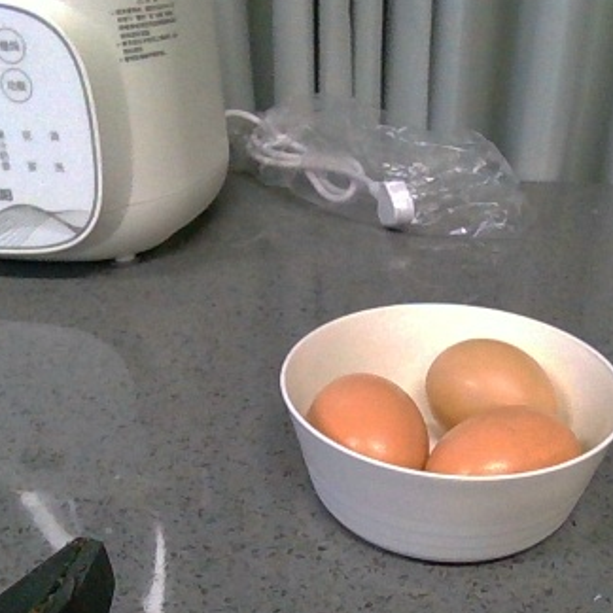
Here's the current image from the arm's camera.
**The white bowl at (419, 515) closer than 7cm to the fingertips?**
No.

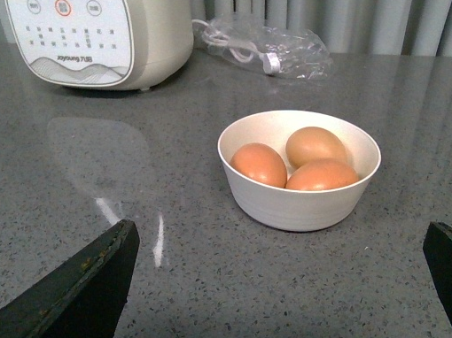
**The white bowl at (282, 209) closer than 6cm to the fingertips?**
No.

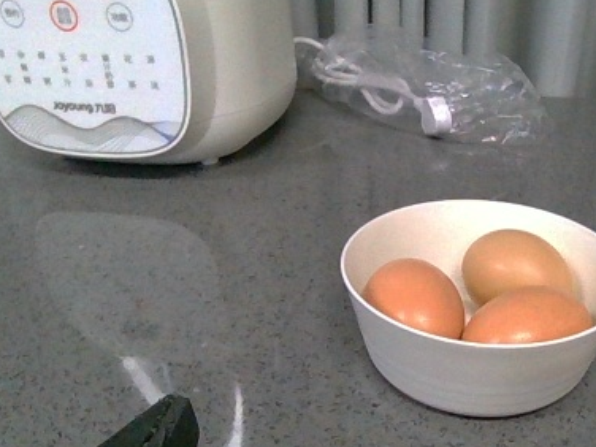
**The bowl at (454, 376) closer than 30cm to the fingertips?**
Yes.

